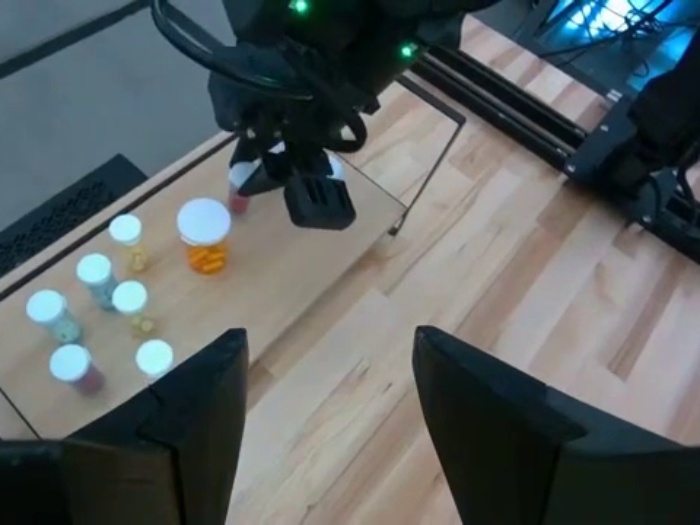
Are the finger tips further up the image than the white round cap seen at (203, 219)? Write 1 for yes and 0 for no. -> 0
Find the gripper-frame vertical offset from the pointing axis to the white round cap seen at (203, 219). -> down by 1.7 in
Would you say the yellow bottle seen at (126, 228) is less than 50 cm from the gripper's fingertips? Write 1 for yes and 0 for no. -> 1
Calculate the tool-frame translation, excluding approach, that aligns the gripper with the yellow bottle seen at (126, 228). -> left by 5.8 in / down by 2.0 in
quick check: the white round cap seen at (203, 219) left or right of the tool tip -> left
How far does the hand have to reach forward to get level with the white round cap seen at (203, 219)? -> 11.7 in
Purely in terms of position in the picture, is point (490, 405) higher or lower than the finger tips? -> lower
